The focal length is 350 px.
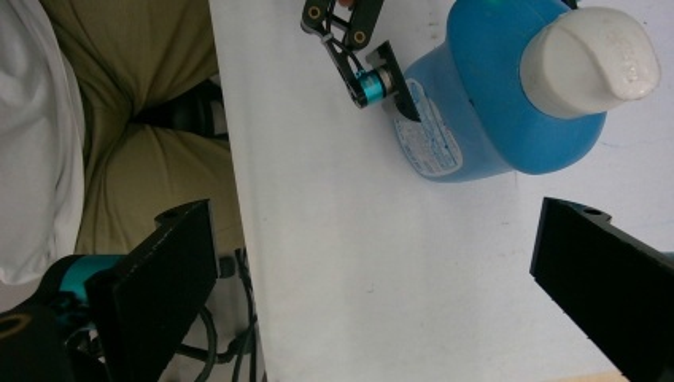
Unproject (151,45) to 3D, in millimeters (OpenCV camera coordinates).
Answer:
(-225, -177, 418)

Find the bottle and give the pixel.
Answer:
(484,104)

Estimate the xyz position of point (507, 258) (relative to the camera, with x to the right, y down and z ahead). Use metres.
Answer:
(0.147, 0.058, 0.295)

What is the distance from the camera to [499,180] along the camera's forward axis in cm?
29.5

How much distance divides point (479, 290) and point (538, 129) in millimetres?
201

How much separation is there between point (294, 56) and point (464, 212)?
19.5 cm

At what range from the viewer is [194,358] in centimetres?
90.6

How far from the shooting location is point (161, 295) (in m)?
0.072

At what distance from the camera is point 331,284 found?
0.957 feet

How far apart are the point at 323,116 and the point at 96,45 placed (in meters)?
0.307

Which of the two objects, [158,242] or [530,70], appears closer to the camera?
[158,242]

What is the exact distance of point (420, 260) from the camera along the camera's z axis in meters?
0.293

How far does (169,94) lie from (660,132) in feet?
1.813

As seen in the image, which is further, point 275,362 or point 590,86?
point 275,362

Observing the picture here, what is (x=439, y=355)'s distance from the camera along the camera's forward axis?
29.3 cm

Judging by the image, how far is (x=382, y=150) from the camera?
0.958 feet

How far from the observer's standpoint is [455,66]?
144 mm

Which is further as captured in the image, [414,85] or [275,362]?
[275,362]
